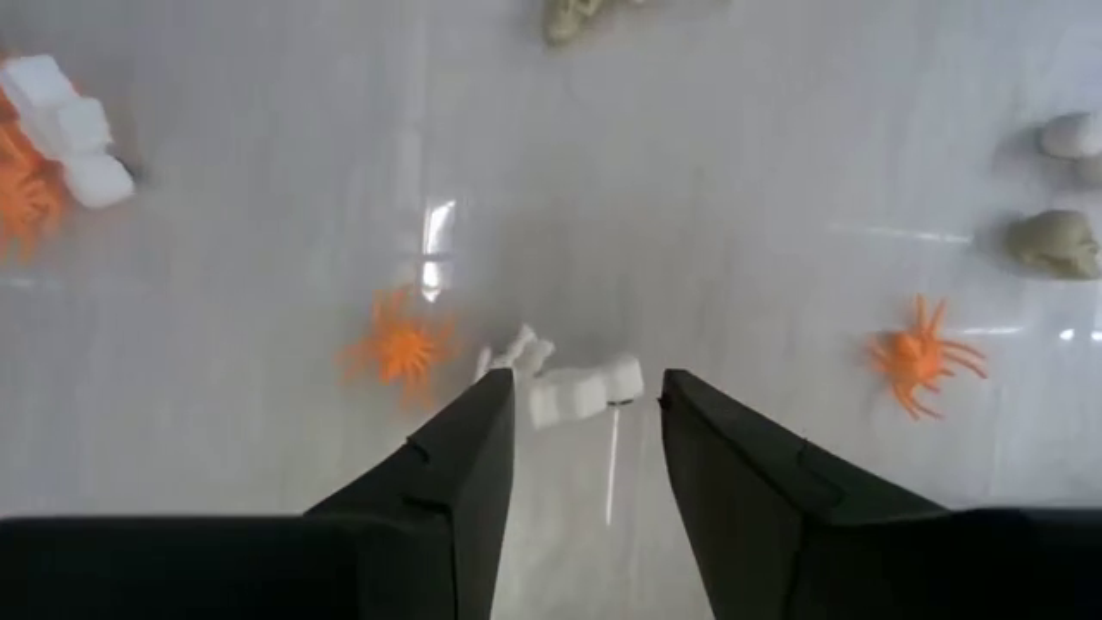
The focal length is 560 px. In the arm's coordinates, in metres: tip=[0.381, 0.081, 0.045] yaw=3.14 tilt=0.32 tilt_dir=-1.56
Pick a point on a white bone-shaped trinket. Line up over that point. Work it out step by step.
White bone-shaped trinket: at (524, 353)
Spot straight below the gripper: (588, 373)
Gap right in the image ≈ -0.017 m
Gap up in the image ≈ 0.004 m
Image right, in the arm's axes = (cos(yaw), sin(yaw)) = (cos(3.14), sin(3.14)) = (-1.000, 0.002)
Image up, in the arm's axes = (-sin(yaw), cos(yaw)) = (-0.002, -1.000)
Move = gap right × image right + gap up × image up = -0.017 × (-1.000, 0.002) + 0.004 × (-0.002, -1.000) = (0.017, -0.004) m
Target = tip + move = (0.381, 0.081) + (0.017, -0.004) = (0.398, 0.077) m
Distance to move = √(0.017² + (-0.004)²) = 0.017 m
Lined up before moving (within 0.02 m)? 0.017 < 0.02, so yes
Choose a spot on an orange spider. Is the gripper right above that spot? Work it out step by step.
Orange spider: at (402, 347)
Spot straight below the gripper: (588, 373)
Gap right in the image ≈ -0.050 m
Gap up in the image ≈ 0.006 m
Image right, in the arm's axes = (cos(yaw), sin(yaw)) = (cos(3.14), sin(3.14)) = (-1.000, 0.002)
Image up, in the arm's axes = (-sin(yaw), cos(yaw)) = (-0.002, -1.000)
Move = gap right × image right + gap up × image up = -0.050 × (-1.000, 0.002) + 0.006 × (-0.002, -1.000) = (0.050, -0.006) m
Target = tip + move = (0.381, 0.081) + (0.050, -0.006) = (0.431, 0.075) m
Distance to move = √(0.050² + (-0.006)²) = 0.050 m
Lined up (within 0.02 m)? 0.050 ≥ 0.02, so no
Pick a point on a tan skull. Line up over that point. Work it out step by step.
Tan skull: at (1052, 245)
Spot straight below the gripper: (588, 373)
Gap right in the image ≈ 0.131 m
Gap up in the image ≈ 0.034 m
Image right, in the arm's axes = (cos(yaw), sin(yaw)) = (cos(3.14), sin(3.14)) = (-1.000, 0.002)
Image up, in the arm's axes = (-sin(yaw), cos(yaw)) = (-0.002, -1.000)
Move = gap right × image right + gap up × image up = 0.131 × (-1.000, 0.002) + 0.034 × (-0.002, -1.000) = (-0.131, -0.034) m
Target = tip + move = (0.381, 0.081) + (-0.131, -0.034) = (0.250, 0.047) m
Distance to move = √((-0.131)² + (-0.034)²) = 0.135 m
Lined up before moving (within 0.02 m)? 0.135 ≥ 0.02, so no
